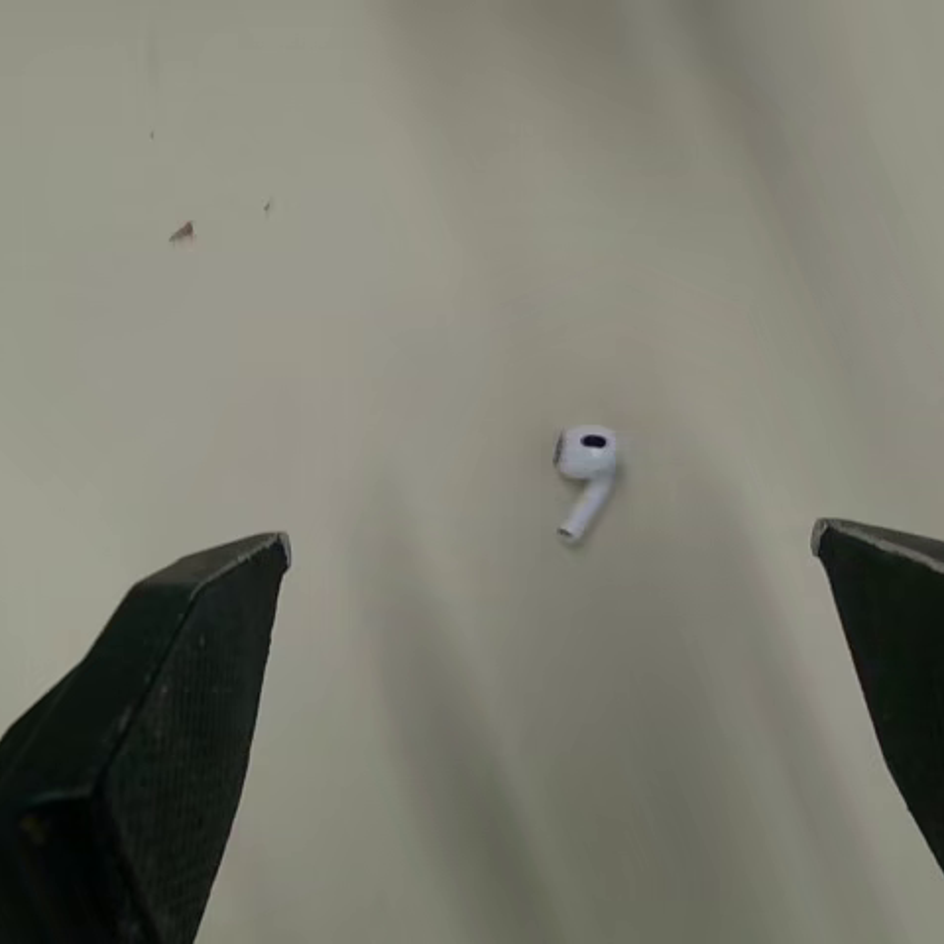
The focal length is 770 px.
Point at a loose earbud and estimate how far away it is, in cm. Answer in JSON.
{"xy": [585, 472], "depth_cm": 18.3}
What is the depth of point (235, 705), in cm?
8.1
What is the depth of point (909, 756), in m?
0.081
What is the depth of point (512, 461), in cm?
18.3
